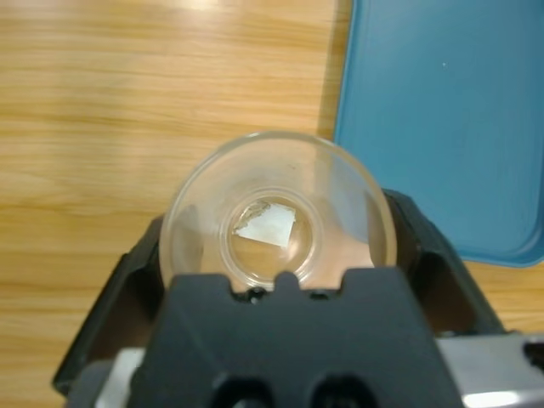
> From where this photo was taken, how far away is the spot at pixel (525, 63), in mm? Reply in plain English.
The spot at pixel (525, 63) lies at roughly 179 mm from the camera.
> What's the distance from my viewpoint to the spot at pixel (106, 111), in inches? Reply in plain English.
The camera sees the spot at pixel (106, 111) at a depth of 5.9 in.
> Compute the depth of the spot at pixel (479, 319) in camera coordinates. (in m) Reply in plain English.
Measured from the camera, the spot at pixel (479, 319) is 0.061 m away.
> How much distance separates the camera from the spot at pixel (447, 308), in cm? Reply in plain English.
The z-distance from the camera to the spot at pixel (447, 308) is 7.4 cm.
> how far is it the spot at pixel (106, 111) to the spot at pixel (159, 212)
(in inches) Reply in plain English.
A string stretched from the spot at pixel (106, 111) to the spot at pixel (159, 212) would measure 2.7 in.
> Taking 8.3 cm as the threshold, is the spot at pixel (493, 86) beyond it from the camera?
yep
